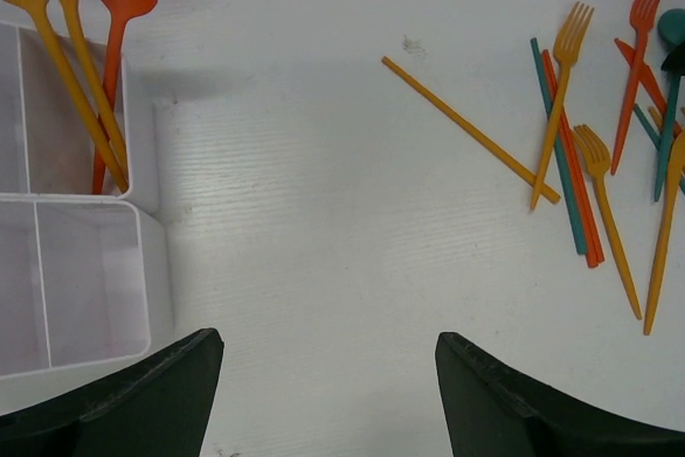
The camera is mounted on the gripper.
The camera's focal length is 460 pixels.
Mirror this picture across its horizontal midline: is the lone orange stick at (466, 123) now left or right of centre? Right
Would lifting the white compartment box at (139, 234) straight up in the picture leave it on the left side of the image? Yes
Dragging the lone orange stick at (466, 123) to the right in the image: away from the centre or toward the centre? Away from the centre
